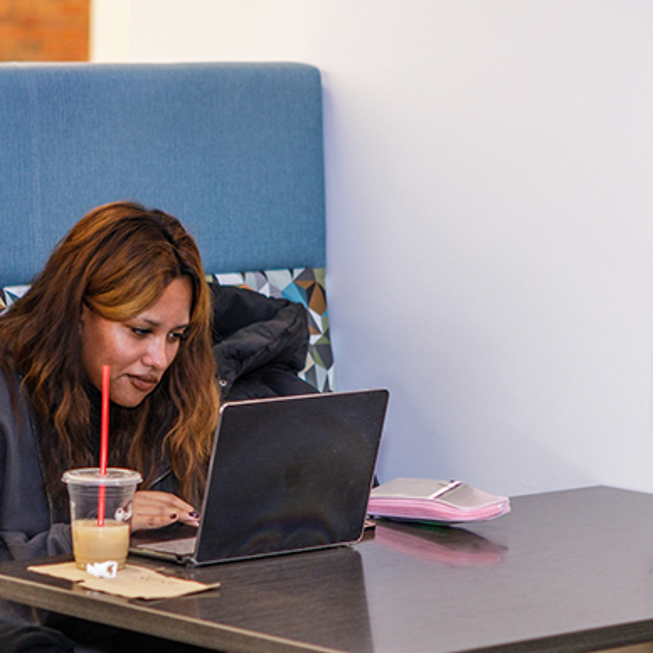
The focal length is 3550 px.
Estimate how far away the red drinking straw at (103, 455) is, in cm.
436.6
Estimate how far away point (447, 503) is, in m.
4.789
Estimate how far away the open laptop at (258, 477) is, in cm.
446.3
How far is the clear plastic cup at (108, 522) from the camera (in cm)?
436.9
